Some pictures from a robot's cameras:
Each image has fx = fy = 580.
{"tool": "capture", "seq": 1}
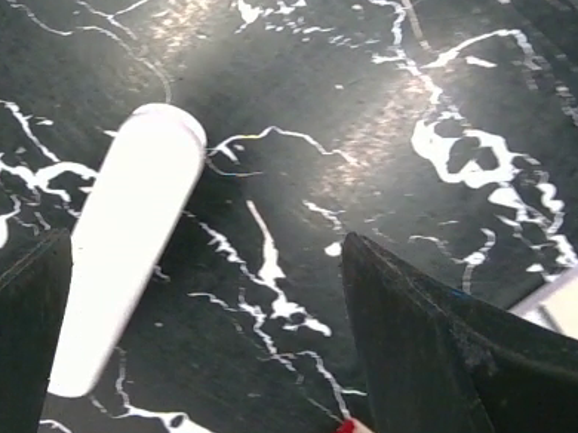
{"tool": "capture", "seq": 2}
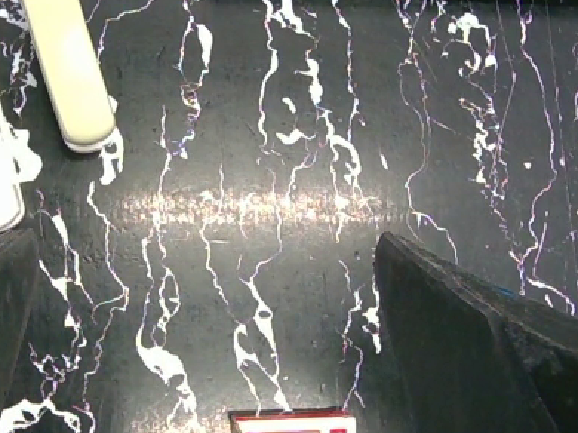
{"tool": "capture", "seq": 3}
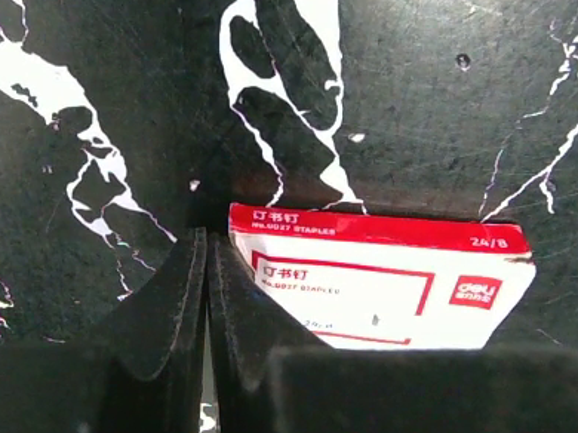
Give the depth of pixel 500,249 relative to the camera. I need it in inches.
5.4

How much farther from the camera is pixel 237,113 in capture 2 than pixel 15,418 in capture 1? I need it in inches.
9.6

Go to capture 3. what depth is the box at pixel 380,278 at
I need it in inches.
5.6

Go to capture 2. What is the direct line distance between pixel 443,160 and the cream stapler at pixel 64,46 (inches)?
9.6

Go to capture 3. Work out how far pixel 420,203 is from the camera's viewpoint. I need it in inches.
5.5

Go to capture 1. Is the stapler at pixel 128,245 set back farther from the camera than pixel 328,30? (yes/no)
No

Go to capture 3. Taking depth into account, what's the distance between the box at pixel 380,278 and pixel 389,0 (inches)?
2.5

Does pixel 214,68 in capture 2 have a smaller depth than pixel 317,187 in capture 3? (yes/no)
No

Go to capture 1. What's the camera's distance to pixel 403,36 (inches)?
8.7

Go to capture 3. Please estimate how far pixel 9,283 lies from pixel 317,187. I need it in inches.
3.7

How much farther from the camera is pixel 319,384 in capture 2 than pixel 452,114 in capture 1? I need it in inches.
4.6

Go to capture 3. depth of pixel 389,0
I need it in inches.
4.2

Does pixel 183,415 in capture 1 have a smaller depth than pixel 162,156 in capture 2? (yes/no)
Yes

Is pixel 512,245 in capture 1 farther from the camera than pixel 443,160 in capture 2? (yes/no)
No

